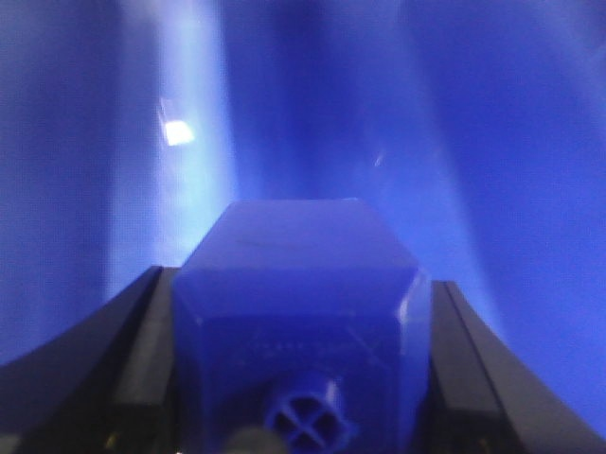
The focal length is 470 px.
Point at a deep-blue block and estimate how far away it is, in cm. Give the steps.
Position in the image: (301, 309)
Edge pixels: (175, 326), (429, 326)
Apparent size = 429 − 175 = 254 px
True size ≈ 4.1 cm
Depth = focal length × true size / apparent size = 470 × 4.1 / 254 = 7.6 cm
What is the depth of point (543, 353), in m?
0.305
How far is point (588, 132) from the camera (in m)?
0.328
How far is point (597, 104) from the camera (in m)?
0.327
